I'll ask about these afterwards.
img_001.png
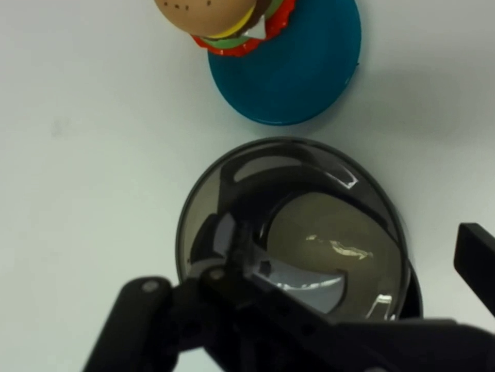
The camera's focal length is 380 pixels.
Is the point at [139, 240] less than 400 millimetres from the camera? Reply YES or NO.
YES

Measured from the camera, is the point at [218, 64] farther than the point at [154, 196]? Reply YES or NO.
NO

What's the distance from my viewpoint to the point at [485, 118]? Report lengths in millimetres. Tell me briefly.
200 millimetres, roughly.

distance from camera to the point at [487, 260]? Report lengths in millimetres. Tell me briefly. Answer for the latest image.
I'd estimate 129 millimetres.

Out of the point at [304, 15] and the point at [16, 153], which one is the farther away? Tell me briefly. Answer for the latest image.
That's the point at [16, 153].

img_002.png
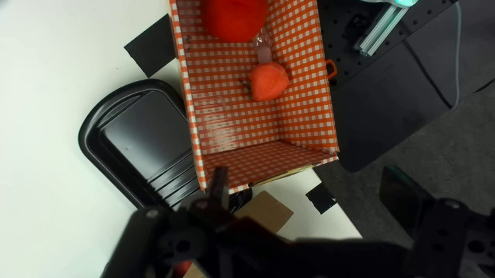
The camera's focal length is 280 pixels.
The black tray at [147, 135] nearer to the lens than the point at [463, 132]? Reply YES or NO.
YES

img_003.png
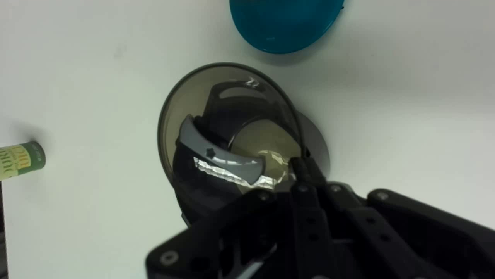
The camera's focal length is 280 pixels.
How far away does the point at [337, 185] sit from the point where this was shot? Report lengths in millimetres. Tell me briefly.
131 millimetres from the camera.

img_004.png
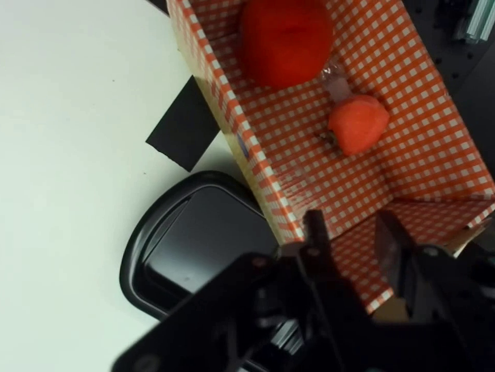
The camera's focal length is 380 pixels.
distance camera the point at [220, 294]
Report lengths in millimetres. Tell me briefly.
Roughly 105 millimetres from the viewpoint.

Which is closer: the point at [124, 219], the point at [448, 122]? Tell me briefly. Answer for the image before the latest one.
The point at [448, 122] is the nearer one.

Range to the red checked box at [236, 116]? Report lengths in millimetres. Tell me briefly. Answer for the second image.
It's 405 millimetres away.

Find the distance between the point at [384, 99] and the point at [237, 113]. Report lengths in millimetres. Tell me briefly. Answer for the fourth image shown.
Approximately 176 millimetres.

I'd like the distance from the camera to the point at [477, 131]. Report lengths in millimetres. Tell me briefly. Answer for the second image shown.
That's 1374 millimetres.

